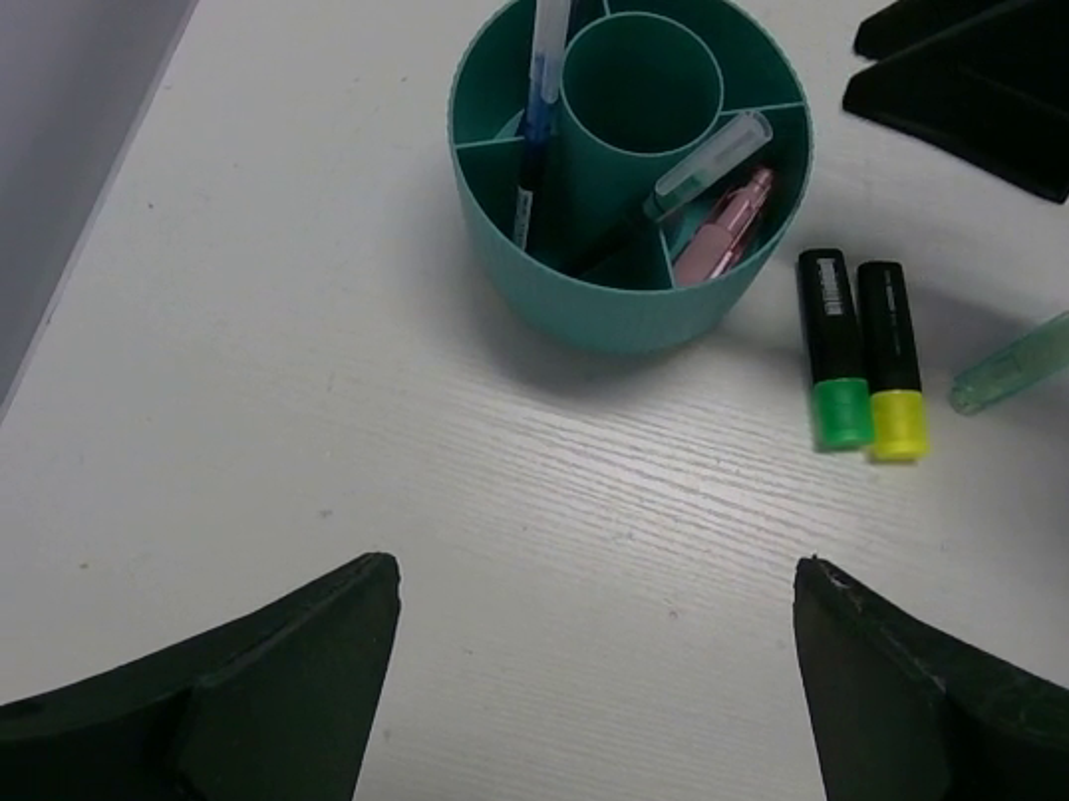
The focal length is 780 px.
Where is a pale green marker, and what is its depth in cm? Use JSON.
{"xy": [1024, 362], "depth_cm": 40.0}
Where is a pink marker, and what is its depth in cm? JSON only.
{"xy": [726, 223], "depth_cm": 35.2}
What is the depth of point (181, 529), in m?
0.358
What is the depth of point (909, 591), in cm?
38.5
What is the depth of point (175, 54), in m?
0.403
